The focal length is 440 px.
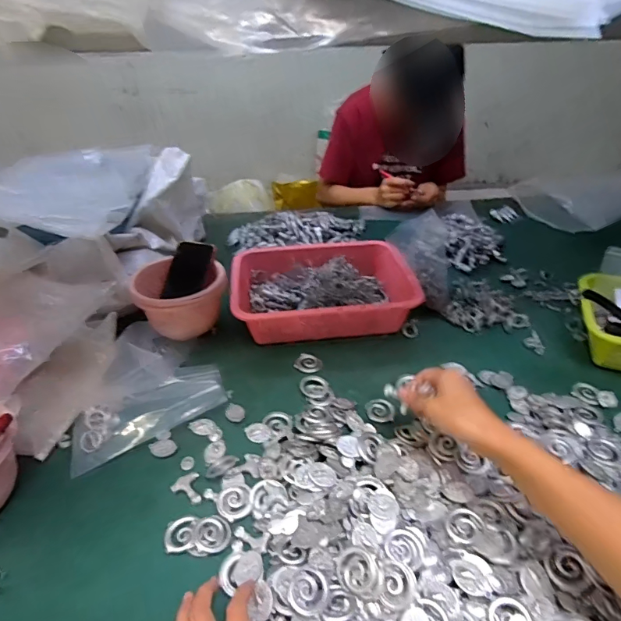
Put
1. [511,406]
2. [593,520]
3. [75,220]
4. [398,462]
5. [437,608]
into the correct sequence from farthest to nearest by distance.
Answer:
[75,220] > [511,406] > [398,462] > [437,608] > [593,520]

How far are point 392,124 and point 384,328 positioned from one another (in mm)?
839

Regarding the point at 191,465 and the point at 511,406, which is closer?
the point at 191,465

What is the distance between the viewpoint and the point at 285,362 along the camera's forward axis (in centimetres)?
67.5

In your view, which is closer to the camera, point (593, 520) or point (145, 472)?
point (593, 520)

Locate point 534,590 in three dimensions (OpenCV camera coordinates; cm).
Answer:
(20.2, 25.2, 39.4)

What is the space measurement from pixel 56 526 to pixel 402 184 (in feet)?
3.206

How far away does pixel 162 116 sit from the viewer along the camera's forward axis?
75.02 inches

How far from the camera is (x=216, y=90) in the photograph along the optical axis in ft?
6.058

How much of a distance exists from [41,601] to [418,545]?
1.159 feet

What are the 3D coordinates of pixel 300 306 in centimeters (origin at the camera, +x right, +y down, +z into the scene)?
(-1.6, -0.6, 73.8)

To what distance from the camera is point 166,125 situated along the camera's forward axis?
1.927 meters

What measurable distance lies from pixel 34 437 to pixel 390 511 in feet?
1.414

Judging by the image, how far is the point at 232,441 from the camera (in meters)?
0.549

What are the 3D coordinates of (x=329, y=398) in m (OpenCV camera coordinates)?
(0.026, 0.121, 0.603)

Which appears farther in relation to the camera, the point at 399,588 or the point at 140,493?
the point at 140,493

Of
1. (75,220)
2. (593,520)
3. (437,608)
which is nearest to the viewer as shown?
(593,520)

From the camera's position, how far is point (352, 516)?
1.466 ft

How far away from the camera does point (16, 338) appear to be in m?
0.564

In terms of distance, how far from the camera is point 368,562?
40.2 centimetres

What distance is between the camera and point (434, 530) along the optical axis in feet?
1.432

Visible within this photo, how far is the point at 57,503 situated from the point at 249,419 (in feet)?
0.764

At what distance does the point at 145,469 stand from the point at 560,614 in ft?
1.449
